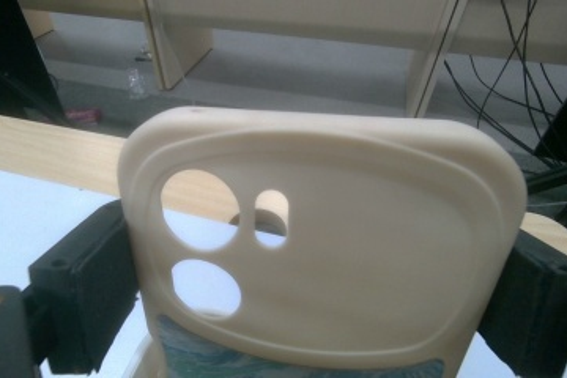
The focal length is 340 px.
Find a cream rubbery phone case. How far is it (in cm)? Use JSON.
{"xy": [366, 293], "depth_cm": 7.5}
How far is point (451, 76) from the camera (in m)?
1.650
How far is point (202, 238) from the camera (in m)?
0.257
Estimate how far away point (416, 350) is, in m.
0.078
